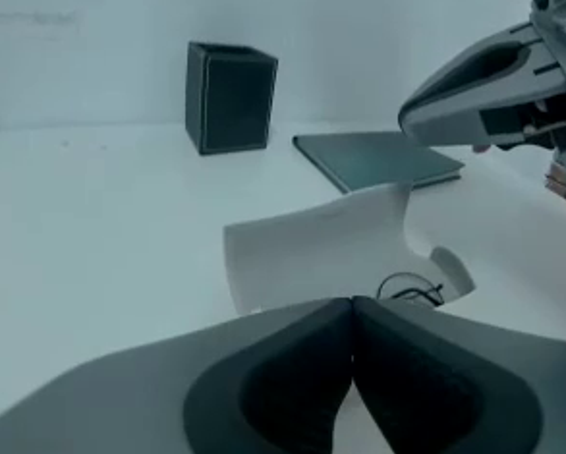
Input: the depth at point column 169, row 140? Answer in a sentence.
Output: The z-distance from the camera to point column 169, row 140 is 37.8 centimetres.
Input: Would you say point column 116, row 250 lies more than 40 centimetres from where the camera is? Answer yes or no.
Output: no
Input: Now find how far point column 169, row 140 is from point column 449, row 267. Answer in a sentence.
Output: The estimated distance from point column 169, row 140 to point column 449, row 267 is 36.5 centimetres.
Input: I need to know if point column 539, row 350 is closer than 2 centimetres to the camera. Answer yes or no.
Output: no
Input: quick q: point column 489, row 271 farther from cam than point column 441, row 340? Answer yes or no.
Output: yes
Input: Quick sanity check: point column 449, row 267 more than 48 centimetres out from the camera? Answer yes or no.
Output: no
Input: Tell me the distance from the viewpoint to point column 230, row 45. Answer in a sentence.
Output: Point column 230, row 45 sits 36.0 centimetres from the camera.
